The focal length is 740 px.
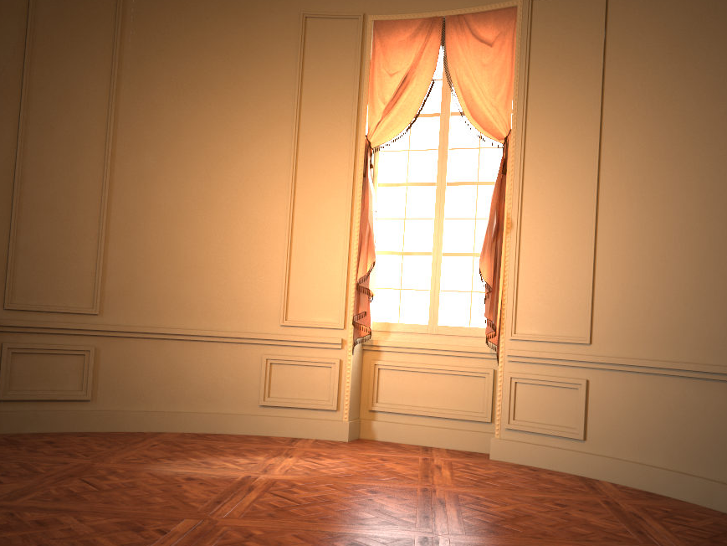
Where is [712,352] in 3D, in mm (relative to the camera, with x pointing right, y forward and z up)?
(2217, 4619, -502)

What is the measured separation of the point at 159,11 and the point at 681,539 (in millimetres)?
5739

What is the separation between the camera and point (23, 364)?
5.98 meters

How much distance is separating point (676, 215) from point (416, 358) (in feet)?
8.31

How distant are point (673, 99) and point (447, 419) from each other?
311 centimetres

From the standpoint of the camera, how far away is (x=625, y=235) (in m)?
5.30

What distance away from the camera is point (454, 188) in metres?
6.51

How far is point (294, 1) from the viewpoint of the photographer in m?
6.78

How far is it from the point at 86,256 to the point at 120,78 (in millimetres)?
1543

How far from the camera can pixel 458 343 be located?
6.34 m

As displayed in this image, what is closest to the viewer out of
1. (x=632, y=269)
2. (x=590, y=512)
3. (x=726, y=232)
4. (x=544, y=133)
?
(x=590, y=512)

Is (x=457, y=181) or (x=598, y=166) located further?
(x=457, y=181)

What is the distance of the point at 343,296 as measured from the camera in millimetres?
6502

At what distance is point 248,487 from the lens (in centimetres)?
441

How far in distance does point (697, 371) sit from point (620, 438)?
795 millimetres

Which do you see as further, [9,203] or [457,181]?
[457,181]

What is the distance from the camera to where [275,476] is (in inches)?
188

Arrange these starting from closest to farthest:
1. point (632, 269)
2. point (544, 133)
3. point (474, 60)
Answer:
point (632, 269) → point (544, 133) → point (474, 60)

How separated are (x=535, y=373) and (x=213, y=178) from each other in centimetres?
324

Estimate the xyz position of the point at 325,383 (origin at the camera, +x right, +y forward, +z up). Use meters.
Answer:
(-0.34, 6.49, -0.96)

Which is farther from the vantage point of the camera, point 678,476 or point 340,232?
point 340,232

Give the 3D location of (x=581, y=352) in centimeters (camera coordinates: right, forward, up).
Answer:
(163, 548, -60)

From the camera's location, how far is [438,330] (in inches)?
253
